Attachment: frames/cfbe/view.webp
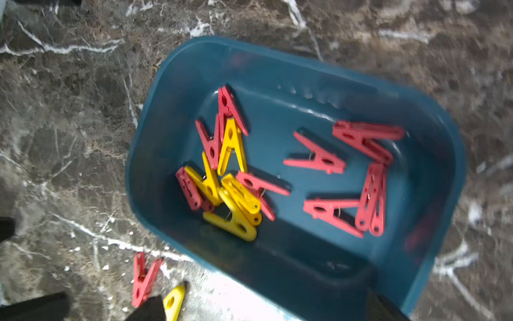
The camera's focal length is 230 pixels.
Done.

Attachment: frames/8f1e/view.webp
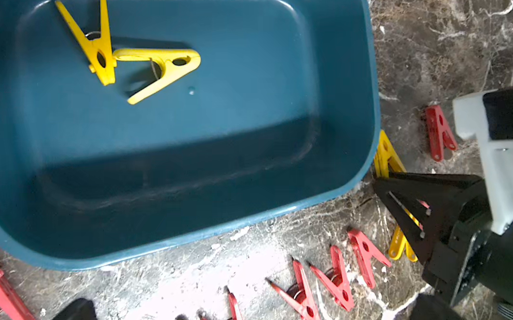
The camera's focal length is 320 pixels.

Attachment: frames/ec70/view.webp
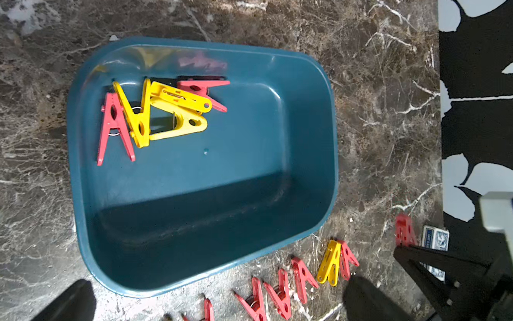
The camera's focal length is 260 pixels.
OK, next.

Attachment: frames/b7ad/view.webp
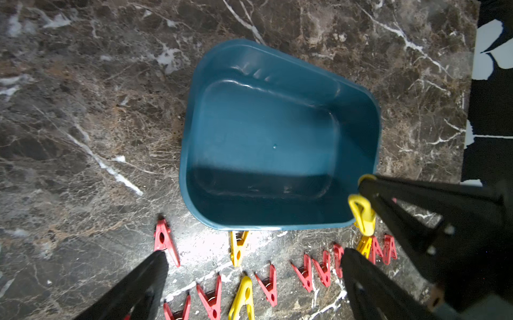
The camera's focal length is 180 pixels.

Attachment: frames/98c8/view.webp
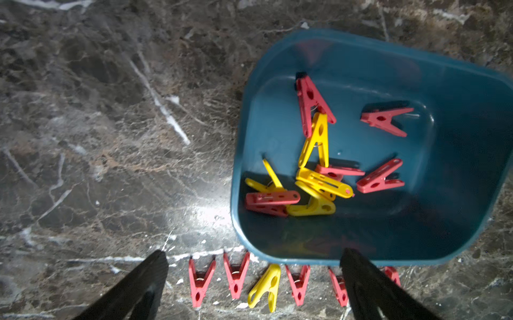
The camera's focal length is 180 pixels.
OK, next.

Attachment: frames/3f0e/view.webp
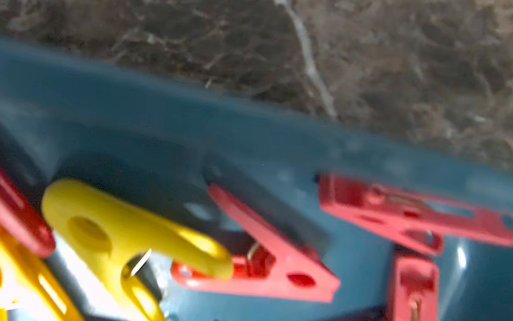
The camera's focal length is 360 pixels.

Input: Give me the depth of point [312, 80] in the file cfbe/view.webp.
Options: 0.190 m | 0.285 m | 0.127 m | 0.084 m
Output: 0.190 m
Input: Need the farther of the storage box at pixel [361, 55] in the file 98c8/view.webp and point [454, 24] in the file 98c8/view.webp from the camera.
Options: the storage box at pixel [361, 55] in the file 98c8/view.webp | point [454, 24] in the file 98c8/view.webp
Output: point [454, 24] in the file 98c8/view.webp
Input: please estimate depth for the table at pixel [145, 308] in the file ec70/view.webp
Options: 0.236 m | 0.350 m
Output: 0.236 m
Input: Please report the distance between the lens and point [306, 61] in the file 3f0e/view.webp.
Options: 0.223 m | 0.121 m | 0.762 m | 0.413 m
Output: 0.121 m
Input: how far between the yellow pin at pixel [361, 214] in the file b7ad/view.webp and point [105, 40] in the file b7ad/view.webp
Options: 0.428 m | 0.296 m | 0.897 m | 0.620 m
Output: 0.296 m
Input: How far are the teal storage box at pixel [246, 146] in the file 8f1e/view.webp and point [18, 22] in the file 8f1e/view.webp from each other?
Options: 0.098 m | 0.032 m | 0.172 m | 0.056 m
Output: 0.172 m
